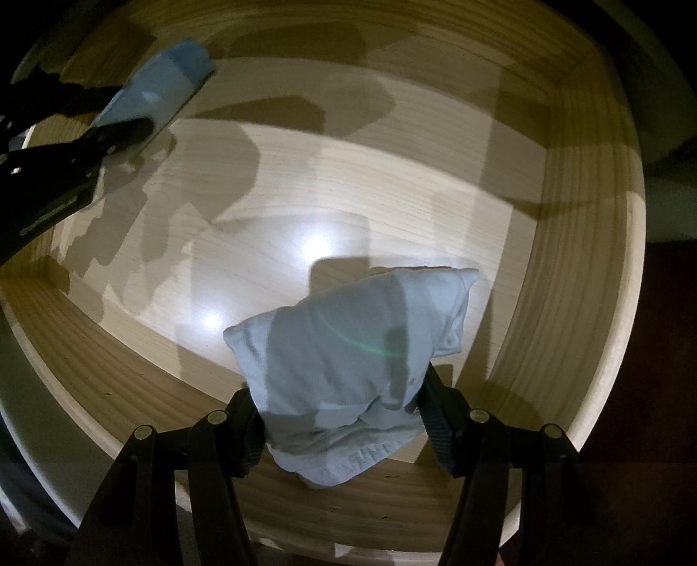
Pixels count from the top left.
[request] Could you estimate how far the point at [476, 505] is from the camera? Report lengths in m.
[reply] Roughly 0.040 m.
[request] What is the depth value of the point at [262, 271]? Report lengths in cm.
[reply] Depth: 12.2 cm.
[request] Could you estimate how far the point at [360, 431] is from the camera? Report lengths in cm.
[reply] 9.5 cm or so.
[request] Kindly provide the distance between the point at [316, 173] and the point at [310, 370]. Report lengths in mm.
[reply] Straight line: 87 mm.
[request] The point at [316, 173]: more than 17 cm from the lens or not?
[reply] No
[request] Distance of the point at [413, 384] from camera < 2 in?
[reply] No
